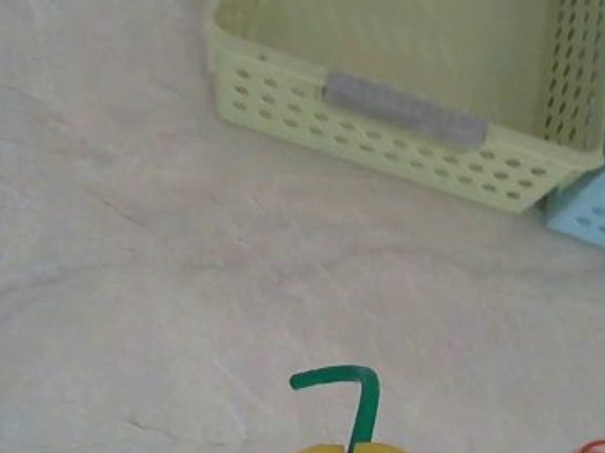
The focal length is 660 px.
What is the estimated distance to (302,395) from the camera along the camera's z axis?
0.326m

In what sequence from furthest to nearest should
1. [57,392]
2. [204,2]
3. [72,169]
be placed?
1. [204,2]
2. [72,169]
3. [57,392]

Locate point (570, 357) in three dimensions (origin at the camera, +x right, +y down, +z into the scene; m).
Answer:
(0.151, 0.073, 0.356)

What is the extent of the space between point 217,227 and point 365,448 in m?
0.276

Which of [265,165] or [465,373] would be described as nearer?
[465,373]

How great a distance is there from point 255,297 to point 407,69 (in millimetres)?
180

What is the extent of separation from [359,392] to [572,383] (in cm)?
12.2

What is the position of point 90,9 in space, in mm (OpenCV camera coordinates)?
(-126, -130, 400)

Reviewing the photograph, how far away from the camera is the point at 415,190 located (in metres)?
0.384

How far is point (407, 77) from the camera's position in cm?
41.2

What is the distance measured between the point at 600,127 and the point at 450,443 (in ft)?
0.585

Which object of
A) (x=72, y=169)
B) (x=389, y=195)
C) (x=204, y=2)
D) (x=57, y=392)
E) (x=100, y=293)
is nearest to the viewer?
(x=57, y=392)

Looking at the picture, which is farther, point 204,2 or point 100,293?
point 204,2

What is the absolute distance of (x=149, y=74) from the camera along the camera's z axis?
1.273 ft

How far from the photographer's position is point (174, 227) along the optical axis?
1.156 ft

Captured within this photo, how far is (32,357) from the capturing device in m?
0.315

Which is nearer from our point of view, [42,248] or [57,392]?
[57,392]

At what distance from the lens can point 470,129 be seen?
12.02 inches

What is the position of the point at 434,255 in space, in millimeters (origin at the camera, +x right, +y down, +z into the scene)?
(75, 17, 369)

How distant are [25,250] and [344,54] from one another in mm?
218

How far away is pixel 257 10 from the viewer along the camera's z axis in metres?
0.412

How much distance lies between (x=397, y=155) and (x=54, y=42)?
20.8cm

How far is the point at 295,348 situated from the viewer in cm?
33.5
